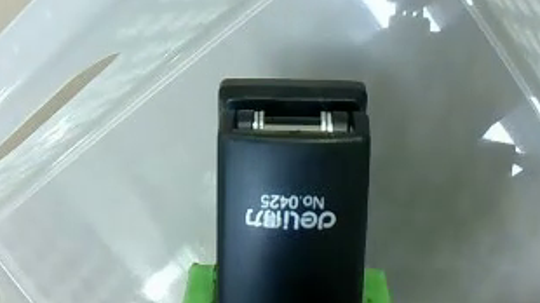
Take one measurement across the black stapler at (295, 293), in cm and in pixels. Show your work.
True size ≈ 2.5 cm
Opposite edges: (216, 292), (361, 295)
Size in the image = √((361 − 216)² + (295 − 292)²) = 145 px
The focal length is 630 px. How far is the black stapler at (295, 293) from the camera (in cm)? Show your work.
Depth = focal length × true size / size in the image = 630 × 2.5 / 145 = 10.9 cm
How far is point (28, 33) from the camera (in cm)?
20.4
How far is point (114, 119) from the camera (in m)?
0.20
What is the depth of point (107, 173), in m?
0.21
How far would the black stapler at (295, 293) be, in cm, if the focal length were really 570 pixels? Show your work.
Depth = focal length × true size / size in the image = 570 × 2.5 / 145 = 9.8 cm
